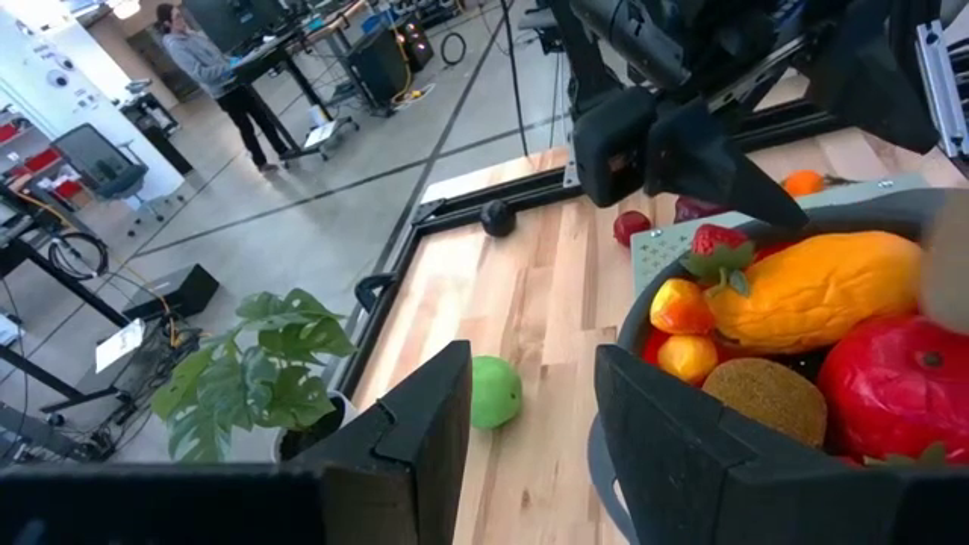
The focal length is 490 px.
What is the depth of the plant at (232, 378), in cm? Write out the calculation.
True size ≈ 19.2 cm
Endpoints: (151, 409), (345, 336)
Apparent size = √((345 - 151)² + (409 - 336)²) = 207 px
Depth = focal length · true size / apparent size = 490 · 19.2 / 207 = 45.4 cm
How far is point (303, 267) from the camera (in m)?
3.023
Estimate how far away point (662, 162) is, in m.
0.241
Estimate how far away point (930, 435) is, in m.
0.187
